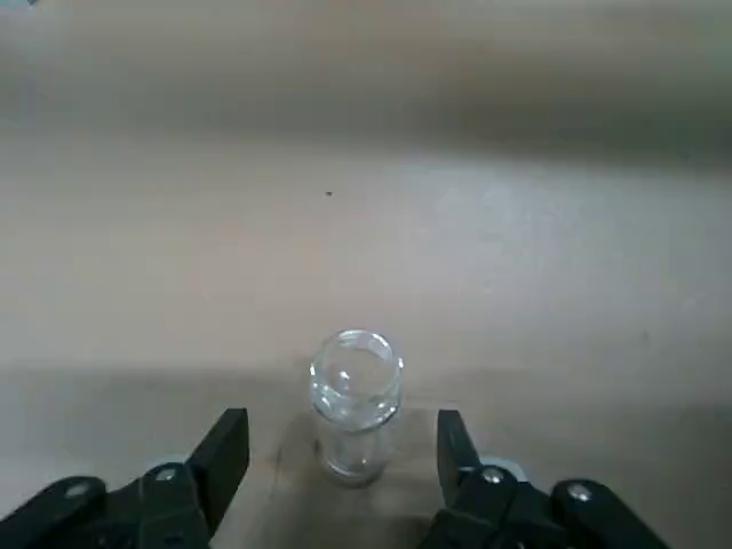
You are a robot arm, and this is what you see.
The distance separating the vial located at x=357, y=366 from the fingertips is 5.0 centimeters.
